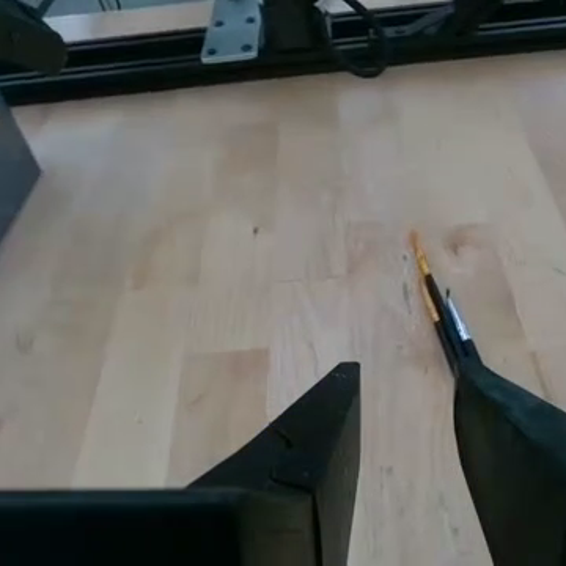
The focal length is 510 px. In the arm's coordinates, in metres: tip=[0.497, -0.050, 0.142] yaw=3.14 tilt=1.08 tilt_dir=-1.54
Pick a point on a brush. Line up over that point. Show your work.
Brush: at (439, 315)
Spot straight below the gripper: (403, 552)
Offset right in the picture ≈ 0.028 m
Offset up in the picture ≈ 0.119 m
Picture right, in the arm's axes = (cos(yaw), sin(yaw)) = (cos(3.14), sin(3.14)) = (-1.000, 0.002)
Picture up, in the arm's axes = (-sin(yaw), cos(yaw)) = (-0.002, -1.000)
Move = offset right × picture right + offset up × picture up = 0.028 × (-1.000, 0.002) + 0.119 × (-0.002, -1.000) = (-0.028, -0.119) m
Target = tip + move = (0.497, -0.050) + (-0.028, -0.119) = (0.469, -0.169) m
Distance to move = √((-0.028)² + (-0.119)²) = 0.122 m
Lined up already (within 0.02 m)? 0.122 ≥ 0.02, so no
